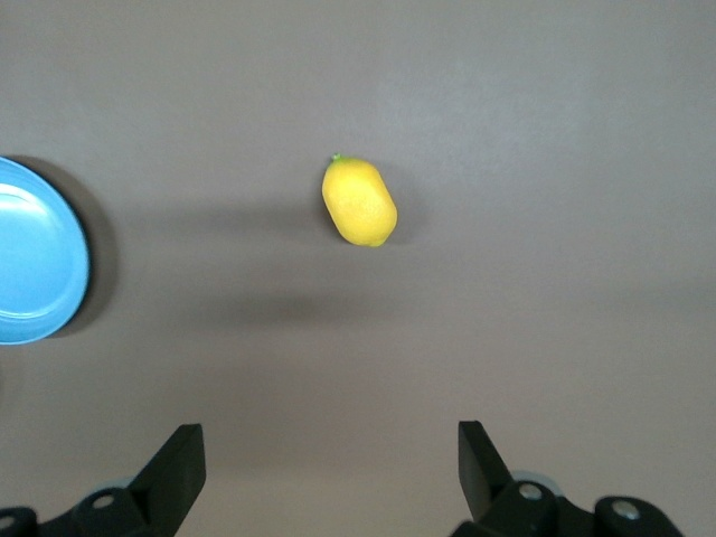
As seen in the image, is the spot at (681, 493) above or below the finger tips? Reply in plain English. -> In the image, the spot at (681, 493) is below the finger tips.
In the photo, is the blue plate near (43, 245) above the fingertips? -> Yes.
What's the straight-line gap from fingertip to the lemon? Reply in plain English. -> From the fingertips, the distance to the lemon comes to 25.3 centimetres.
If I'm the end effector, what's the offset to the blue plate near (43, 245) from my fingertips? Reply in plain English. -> I can touch the blue plate with my fingertips by moving 32.2 centimetres left, 5.2 centimetres up and 30.1 centimetres forward.
